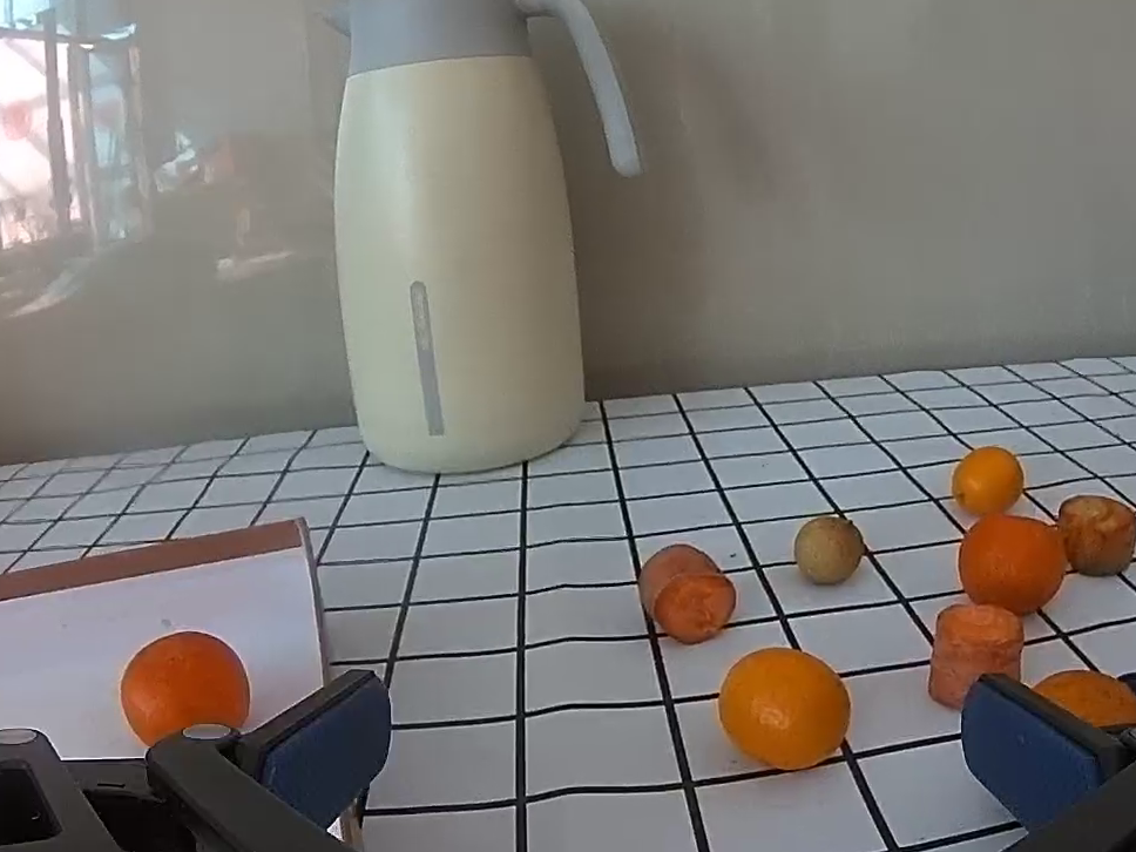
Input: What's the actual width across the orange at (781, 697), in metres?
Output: 0.037 metres wide.
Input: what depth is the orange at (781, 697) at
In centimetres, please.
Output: The camera is 22.9 centimetres from the orange at (781, 697).
